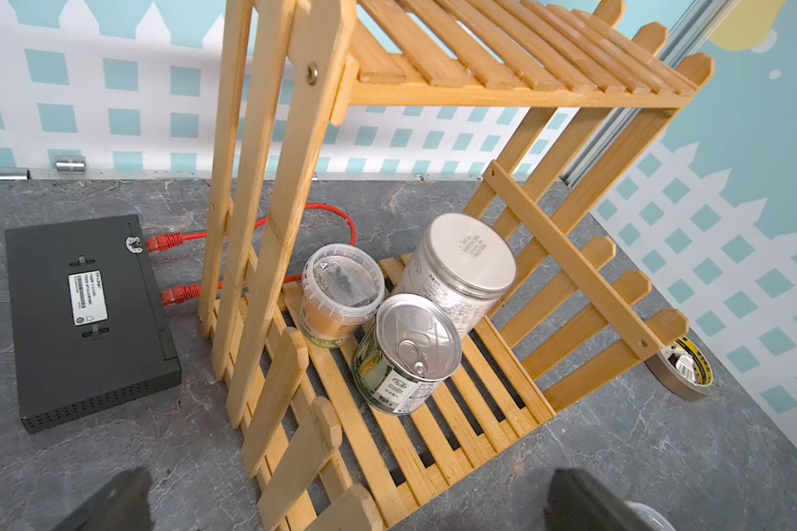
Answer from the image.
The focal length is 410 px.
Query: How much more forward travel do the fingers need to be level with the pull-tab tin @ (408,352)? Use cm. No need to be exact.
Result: 19 cm
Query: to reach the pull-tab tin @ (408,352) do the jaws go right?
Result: yes
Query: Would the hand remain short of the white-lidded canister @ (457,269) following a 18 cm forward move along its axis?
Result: yes
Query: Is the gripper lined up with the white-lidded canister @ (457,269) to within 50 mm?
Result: no
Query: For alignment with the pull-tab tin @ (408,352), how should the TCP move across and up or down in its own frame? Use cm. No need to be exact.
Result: 5 cm right, then 11 cm down
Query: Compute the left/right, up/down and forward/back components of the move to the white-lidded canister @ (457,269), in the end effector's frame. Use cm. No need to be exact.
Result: 9 cm right, then 7 cm down, then 24 cm forward
